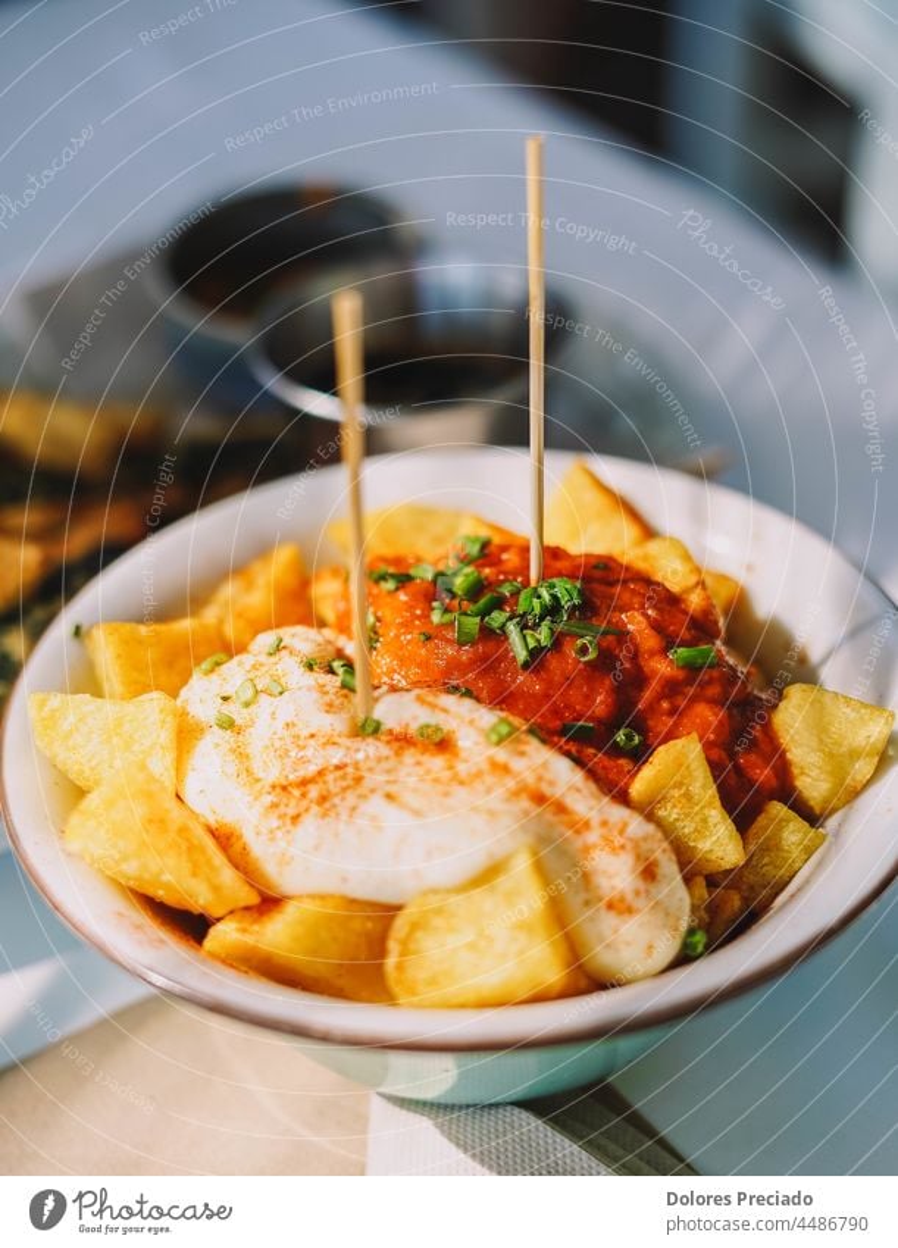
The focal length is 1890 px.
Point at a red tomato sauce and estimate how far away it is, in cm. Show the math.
Position in the image: (597, 681)
Edge pixels: (346, 606), (787, 765)
Apparent span = √((787 − 346)² + (765 − 606)²) = 469 px
Actual span ≈ 8.6 cm
Depth = focal length × actual span / apparent span = 1890 × 8.6 / 469 = 34.7 cm
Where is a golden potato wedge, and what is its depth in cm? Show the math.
Position in the image: (482, 942)
Edge pixels: (387, 959), (563, 931)
Apparent span = √((563 − 387)² + (959 − 931)²) = 178 px
Actual span ≈ 2.9 cm
Depth = focal length × actual span / apparent span = 1890 × 2.9 / 178 = 30.8 cm
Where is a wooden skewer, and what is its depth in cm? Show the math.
Position in the image: (535, 359)
Edge pixels: (535, 134), (535, 584)
Apparent span = 584 − 134 = 450 px
Actual span ≈ 7.7 cm
Depth = focal length × actual span / apparent span = 1890 × 7.7 / 450 = 32.3 cm
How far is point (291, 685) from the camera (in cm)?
34.5
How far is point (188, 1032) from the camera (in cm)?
35.9
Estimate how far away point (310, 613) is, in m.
0.393
